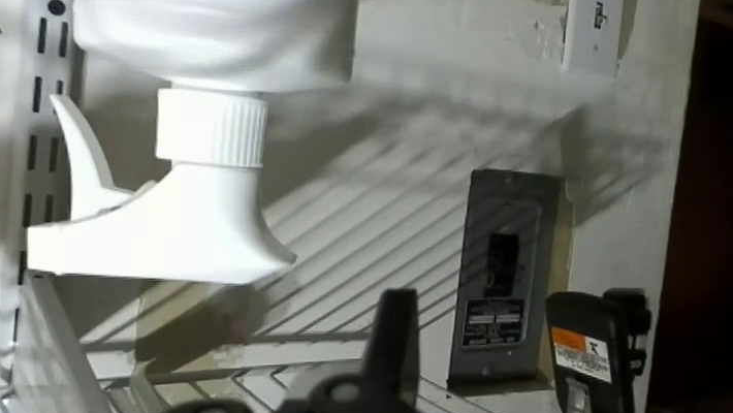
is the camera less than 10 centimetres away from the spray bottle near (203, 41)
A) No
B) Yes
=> A
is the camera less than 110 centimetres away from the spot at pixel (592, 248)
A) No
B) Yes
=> B
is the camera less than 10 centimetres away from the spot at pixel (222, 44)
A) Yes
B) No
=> B
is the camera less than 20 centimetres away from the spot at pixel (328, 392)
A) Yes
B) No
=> A
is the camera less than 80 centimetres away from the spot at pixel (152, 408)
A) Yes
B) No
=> A
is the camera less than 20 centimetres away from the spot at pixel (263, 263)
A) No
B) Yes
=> A
